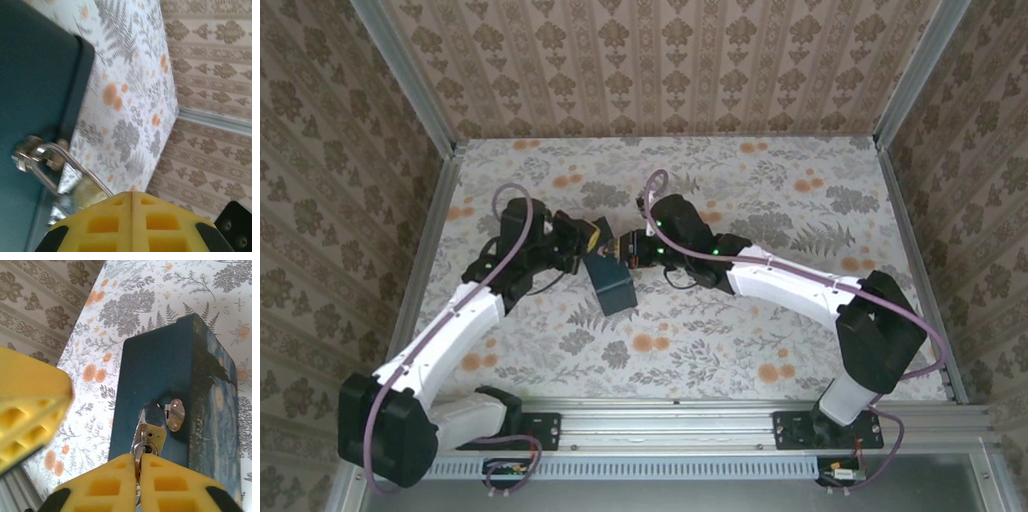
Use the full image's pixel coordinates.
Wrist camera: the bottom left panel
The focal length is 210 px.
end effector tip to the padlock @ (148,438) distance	17 mm
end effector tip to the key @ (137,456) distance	9 mm
